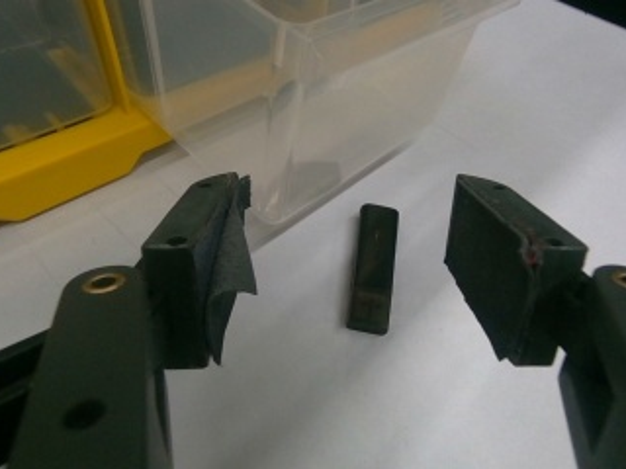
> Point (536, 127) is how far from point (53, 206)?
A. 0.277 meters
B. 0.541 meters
A. 0.277 meters
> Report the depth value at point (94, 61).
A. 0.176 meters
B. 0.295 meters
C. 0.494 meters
A. 0.176 meters
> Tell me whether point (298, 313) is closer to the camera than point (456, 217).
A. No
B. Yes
A. No
